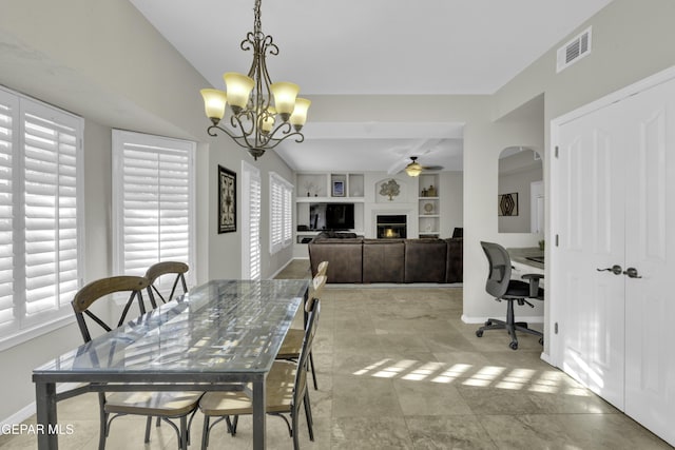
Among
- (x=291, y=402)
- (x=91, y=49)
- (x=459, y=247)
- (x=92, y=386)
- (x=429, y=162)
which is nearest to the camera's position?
(x=92, y=386)

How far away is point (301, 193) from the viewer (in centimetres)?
1001

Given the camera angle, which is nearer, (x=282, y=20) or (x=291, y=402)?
(x=291, y=402)

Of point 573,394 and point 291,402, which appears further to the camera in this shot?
point 573,394

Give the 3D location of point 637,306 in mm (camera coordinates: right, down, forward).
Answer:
(1856, 502, 2041)

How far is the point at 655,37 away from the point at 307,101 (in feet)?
6.94

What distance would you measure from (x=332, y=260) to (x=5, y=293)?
4.47 m

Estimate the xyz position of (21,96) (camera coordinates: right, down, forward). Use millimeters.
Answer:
(-1956, -797, 2043)

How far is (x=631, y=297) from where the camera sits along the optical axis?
209cm

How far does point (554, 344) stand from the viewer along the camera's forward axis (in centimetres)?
285

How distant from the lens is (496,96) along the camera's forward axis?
384 centimetres

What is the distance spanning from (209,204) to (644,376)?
12.3 ft

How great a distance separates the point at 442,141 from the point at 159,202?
4795mm

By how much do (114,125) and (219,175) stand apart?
3.85 feet

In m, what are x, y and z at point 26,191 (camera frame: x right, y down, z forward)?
(-1.96, -0.21, 2.08)

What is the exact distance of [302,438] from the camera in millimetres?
1902

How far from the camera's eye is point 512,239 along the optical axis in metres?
3.97

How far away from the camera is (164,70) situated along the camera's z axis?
269 cm

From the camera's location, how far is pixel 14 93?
200cm

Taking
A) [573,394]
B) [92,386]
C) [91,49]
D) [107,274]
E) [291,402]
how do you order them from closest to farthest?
[92,386]
[291,402]
[91,49]
[573,394]
[107,274]

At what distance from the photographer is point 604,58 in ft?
7.55

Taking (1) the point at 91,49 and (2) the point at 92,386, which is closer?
(2) the point at 92,386

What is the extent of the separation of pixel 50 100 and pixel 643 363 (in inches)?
164
